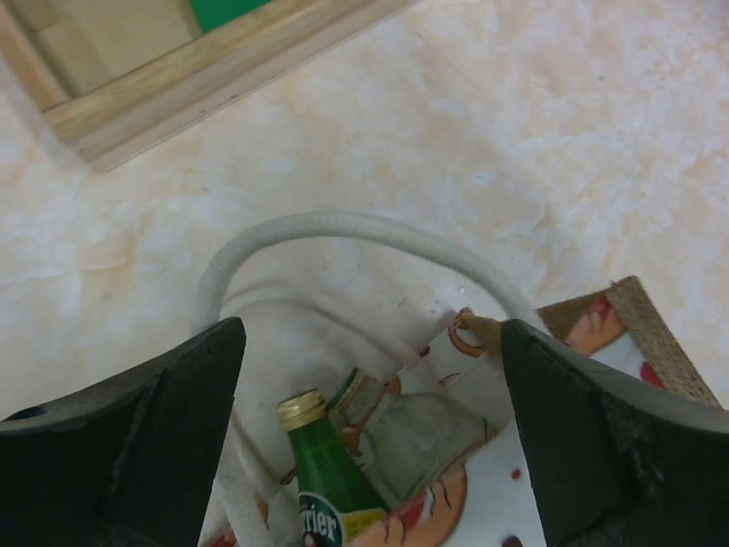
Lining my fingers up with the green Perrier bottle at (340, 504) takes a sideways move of 1.5 cm to the left.
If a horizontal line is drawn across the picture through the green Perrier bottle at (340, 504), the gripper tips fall above it.
